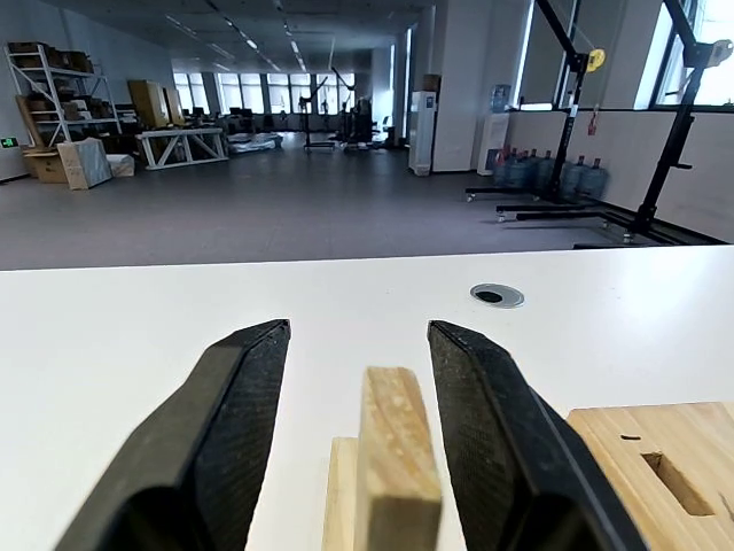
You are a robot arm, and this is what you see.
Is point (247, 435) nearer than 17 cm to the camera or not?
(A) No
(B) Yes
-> B
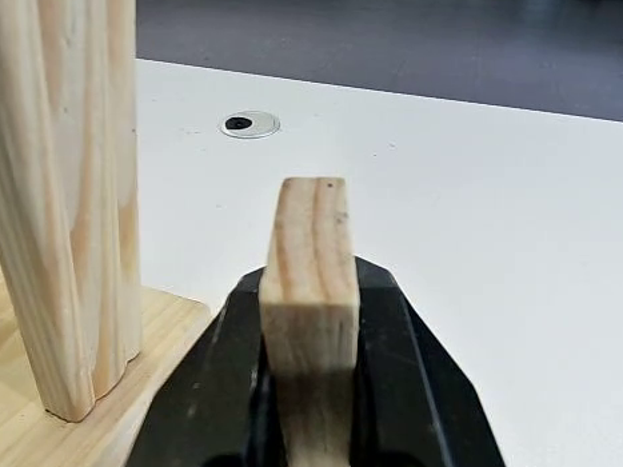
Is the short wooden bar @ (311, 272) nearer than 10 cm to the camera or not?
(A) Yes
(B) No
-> A
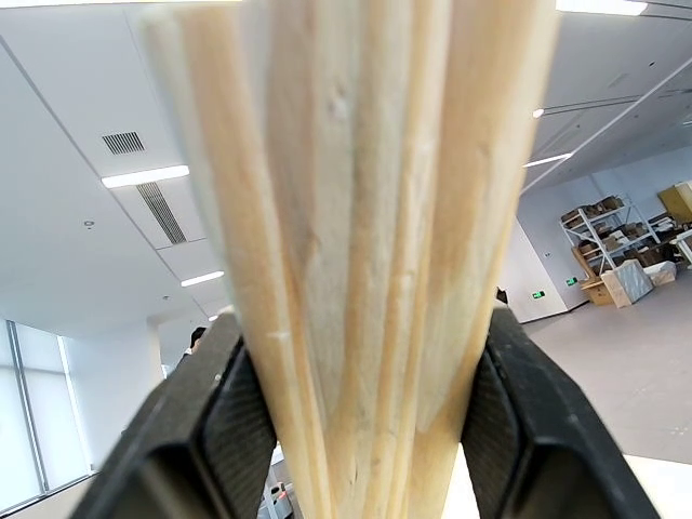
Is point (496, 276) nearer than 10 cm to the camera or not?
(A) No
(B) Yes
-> B
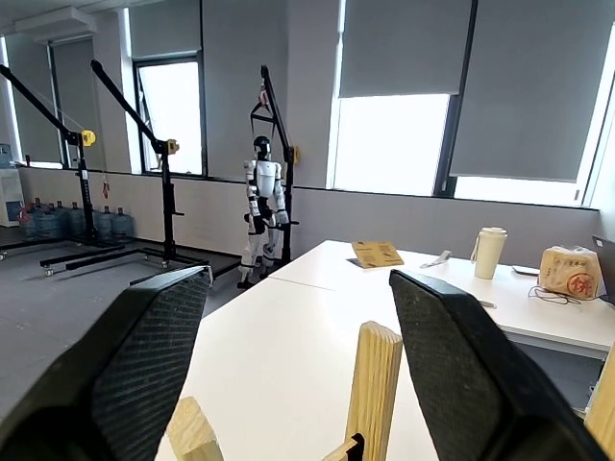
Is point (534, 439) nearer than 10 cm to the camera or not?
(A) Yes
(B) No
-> A
